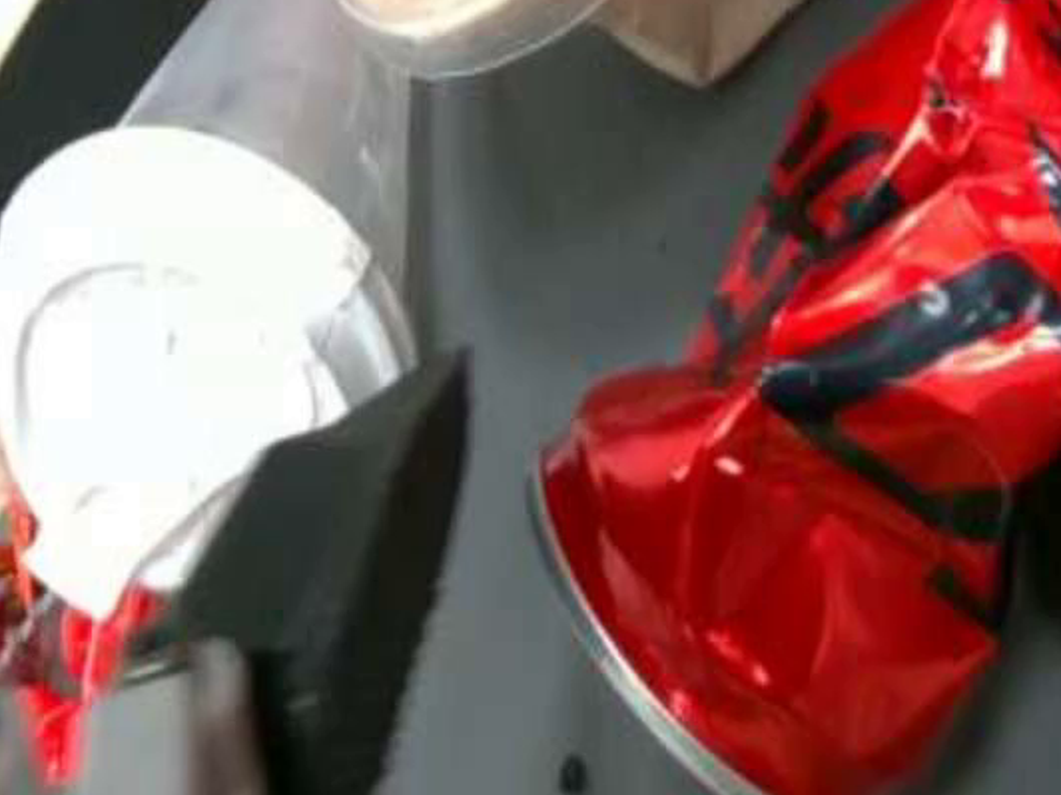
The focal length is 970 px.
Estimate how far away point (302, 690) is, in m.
0.074
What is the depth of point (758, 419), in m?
0.095
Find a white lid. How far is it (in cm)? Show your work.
Position in the image: (170, 277)
Edge pixels: (10, 469), (305, 187)
Size in pixels = √((305 - 10)² + (469 - 187)²) = 408 px
Actual size ≈ 8.0 cm
Distance from the camera = focal length · actual size / size in pixels = 970 · 8.0 / 408 = 19.0 cm
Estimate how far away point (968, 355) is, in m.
0.091
